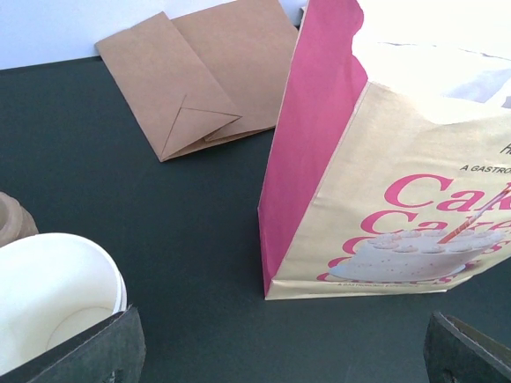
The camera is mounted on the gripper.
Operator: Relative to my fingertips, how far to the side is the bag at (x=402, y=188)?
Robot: Right by 2.3 inches
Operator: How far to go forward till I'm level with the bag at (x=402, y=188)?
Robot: About 3.7 inches
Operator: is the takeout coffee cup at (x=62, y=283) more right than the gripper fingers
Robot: No
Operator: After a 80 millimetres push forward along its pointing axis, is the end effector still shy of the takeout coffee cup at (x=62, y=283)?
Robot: Yes
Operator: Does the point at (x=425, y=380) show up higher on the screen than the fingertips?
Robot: No
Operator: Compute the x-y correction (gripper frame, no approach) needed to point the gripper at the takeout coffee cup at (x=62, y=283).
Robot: Left by 6.5 inches and down by 3.3 inches
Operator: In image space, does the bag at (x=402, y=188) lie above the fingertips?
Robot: Yes
